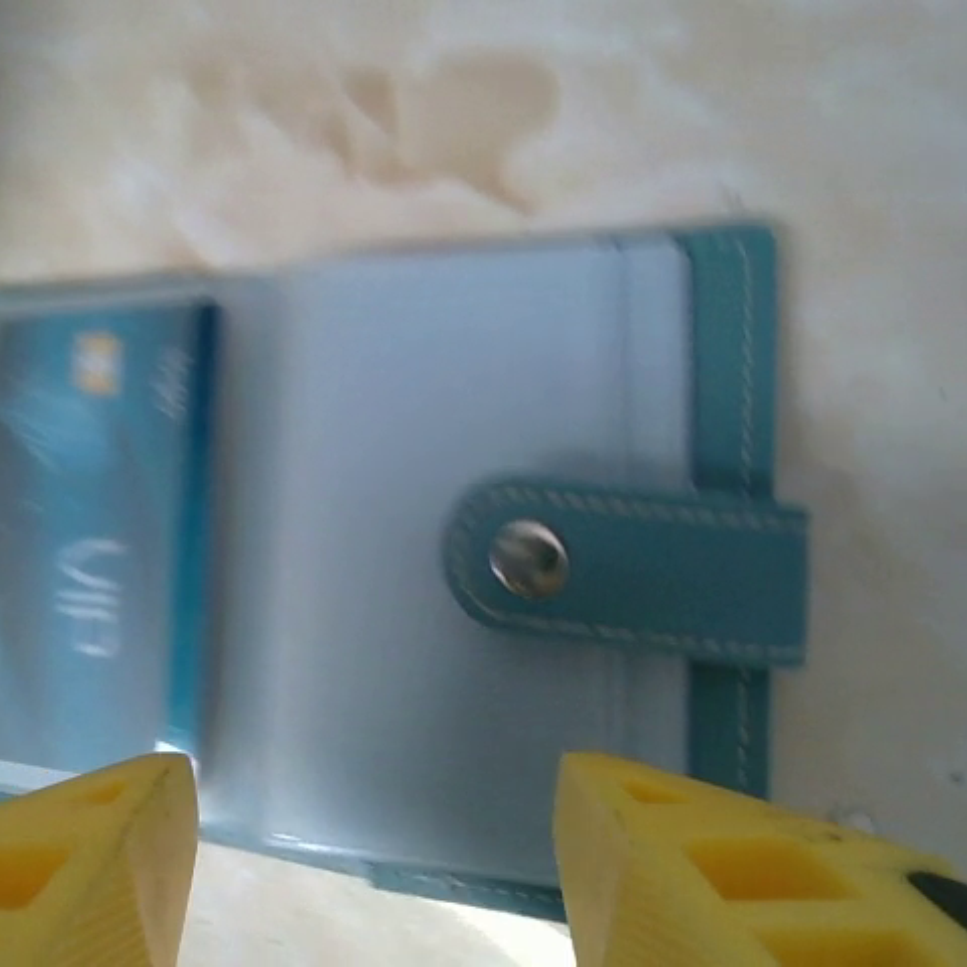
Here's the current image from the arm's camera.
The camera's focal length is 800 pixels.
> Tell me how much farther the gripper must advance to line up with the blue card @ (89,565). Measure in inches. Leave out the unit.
2
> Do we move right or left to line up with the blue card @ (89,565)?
left
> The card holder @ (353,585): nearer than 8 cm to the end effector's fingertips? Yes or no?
Yes.
